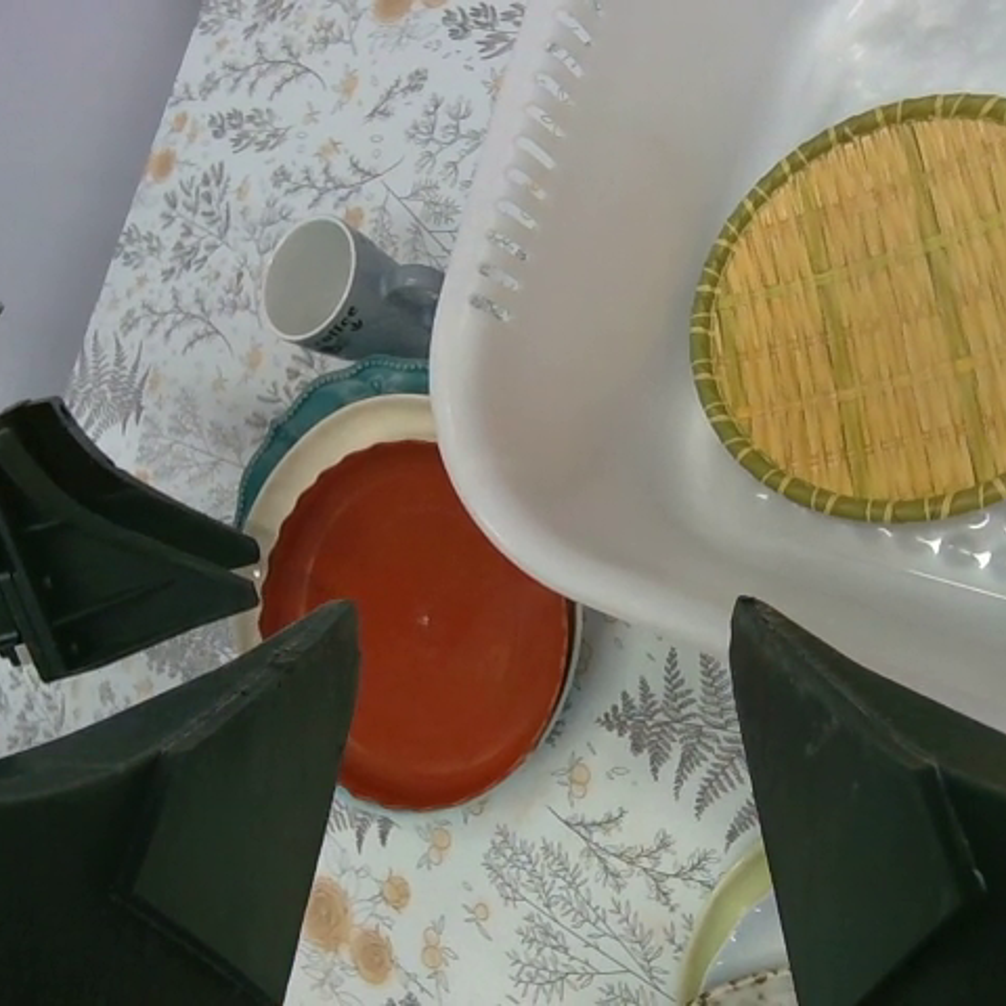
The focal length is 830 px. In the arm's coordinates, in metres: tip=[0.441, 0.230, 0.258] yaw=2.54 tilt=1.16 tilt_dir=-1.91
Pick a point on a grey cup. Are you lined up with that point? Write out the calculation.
Grey cup: pixel (338, 298)
Going straight down, the gripper lands at: (839, 660)
Gap right in the picture ≈ -0.229 m
Gap up in the picture ≈ 0.190 m
Picture right, in the arm's axes = (cos(yaw), sin(yaw)) = (cos(2.54), sin(2.54)) = (-0.824, 0.566)
Picture up, in the arm's axes = (-sin(yaw), cos(yaw)) = (-0.566, -0.824)
Move = gap right × picture right + gap up × picture up = -0.229 × (-0.824, 0.566) + 0.190 × (-0.566, -0.824) = (0.081, -0.286) m
Goal = tip + move = (0.441, 0.230) + (0.081, -0.286) = (0.522, -0.056) m
Distance to move = √(0.081² + (-0.286)²) = 0.297 m
Lined up (within 0.02 m)? 0.297 ≥ 0.02, so no
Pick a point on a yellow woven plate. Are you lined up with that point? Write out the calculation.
Yellow woven plate: pixel (931, 298)
Going straight down, the gripper lands at: (839, 660)
Gap right in the picture ≈ 0.050 m
Gap up in the picture ≈ 0.146 m
Picture right, in the arm's axes = (cos(yaw), sin(yaw)) = (cos(2.54), sin(2.54)) = (-0.824, 0.566)
Picture up, in the arm's axes = (-sin(yaw), cos(yaw)) = (-0.566, -0.824)
Move = gap right × picture right + gap up × picture up = 0.050 × (-0.824, 0.566) + 0.146 × (-0.566, -0.824) = (-0.124, -0.092) m
Goal = tip + move = (0.441, 0.230) + (-0.124, -0.092) = (0.317, 0.138) m
Distance to move = √((-0.124)² + (-0.092)²) = 0.154 m
Lined up (within 0.02 m)? 0.154 ≥ 0.02, so no
